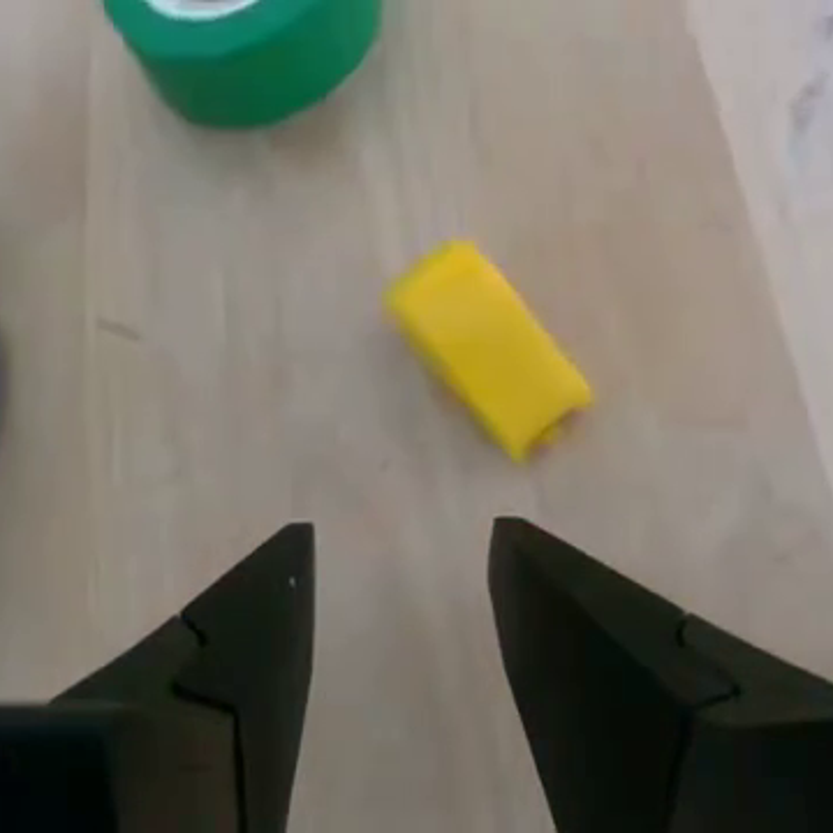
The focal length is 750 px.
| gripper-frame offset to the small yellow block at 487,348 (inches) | right 0.6; up 0.9; forward 1.1 |
